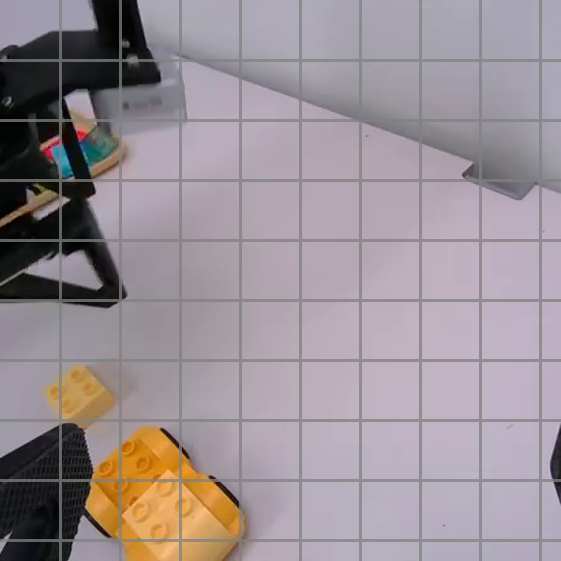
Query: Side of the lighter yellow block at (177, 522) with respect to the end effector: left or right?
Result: Left.
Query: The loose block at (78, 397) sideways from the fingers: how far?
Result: Left by 0.163m.
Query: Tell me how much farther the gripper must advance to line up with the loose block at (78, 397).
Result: 0.185m.
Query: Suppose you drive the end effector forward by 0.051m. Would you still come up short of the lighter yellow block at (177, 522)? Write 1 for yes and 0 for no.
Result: 1
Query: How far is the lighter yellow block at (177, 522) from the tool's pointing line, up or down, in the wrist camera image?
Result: Down by 0.153m.
